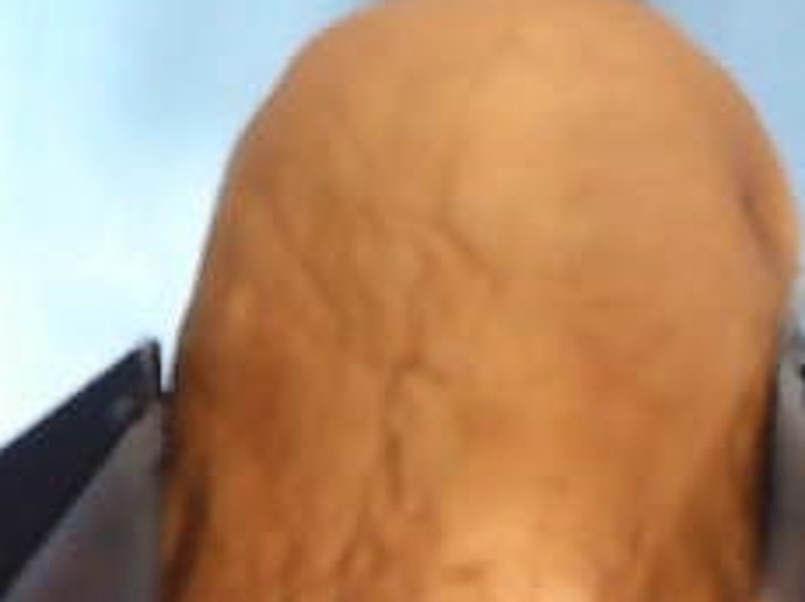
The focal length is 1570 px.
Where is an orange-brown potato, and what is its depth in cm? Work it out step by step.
Location: (498, 274)
Edges: (172, 423), (762, 500)
Size in pixels = √((762 − 172)² + (500 − 423)²) = 595 px
Actual size ≈ 4.4 cm
Distance from the camera = focal length × actual size ÷ size in pixels = 1570 × 4.4 ÷ 595 = 11.6 cm
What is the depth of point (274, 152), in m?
0.12
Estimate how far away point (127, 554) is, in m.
0.11
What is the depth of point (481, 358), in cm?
10.7
